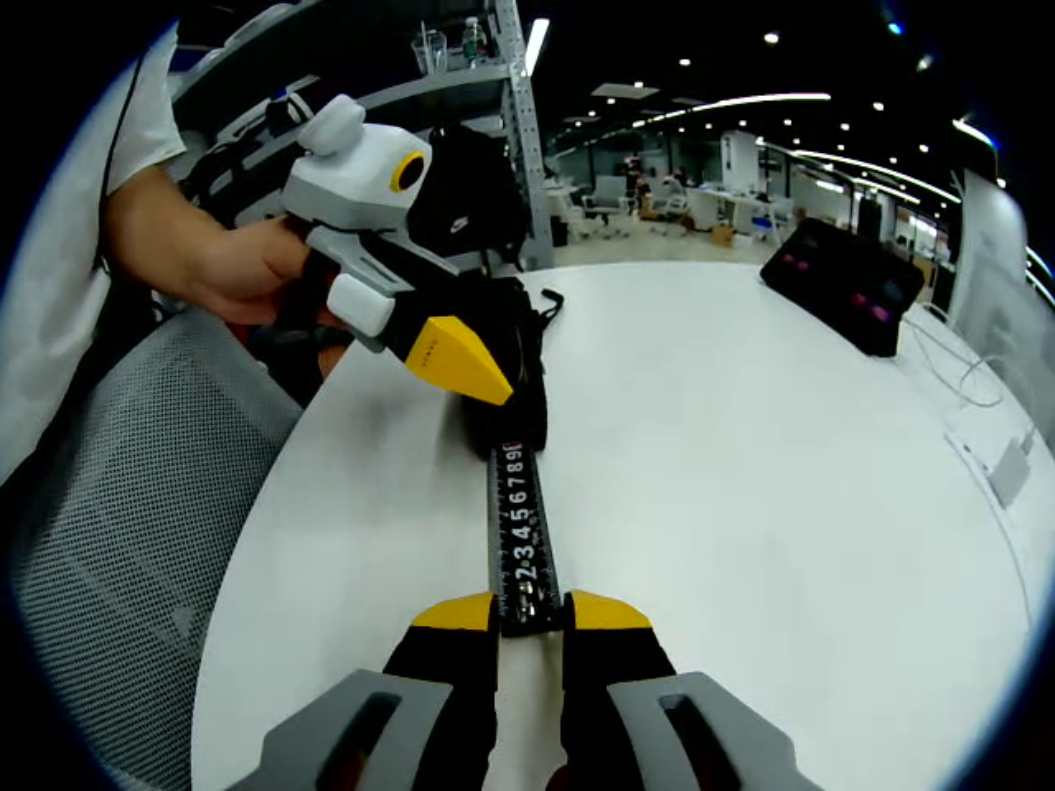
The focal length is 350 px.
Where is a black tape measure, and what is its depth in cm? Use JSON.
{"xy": [525, 572], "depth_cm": 11.8}
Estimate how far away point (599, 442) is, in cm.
19.5
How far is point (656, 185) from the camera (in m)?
3.487
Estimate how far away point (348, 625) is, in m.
0.121
